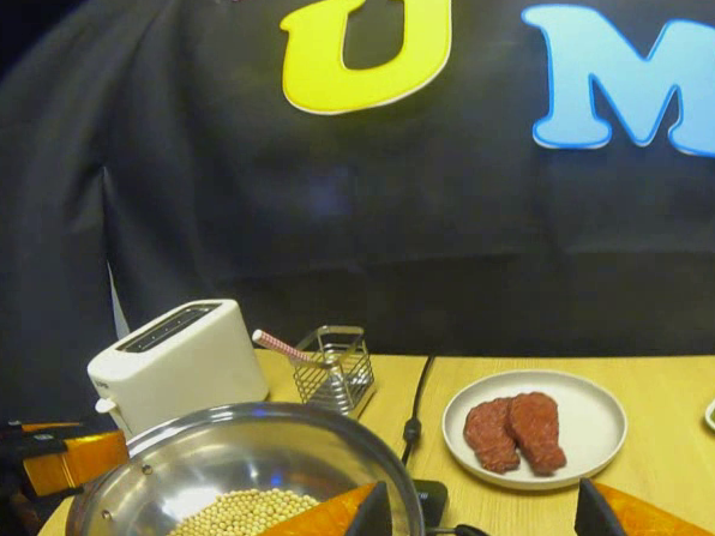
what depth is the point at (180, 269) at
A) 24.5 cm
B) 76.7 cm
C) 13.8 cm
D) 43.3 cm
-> B)
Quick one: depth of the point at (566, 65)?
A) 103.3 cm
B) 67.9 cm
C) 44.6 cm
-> C)
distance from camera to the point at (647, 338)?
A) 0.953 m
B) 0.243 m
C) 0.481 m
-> C)
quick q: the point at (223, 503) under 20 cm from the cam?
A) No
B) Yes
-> A)
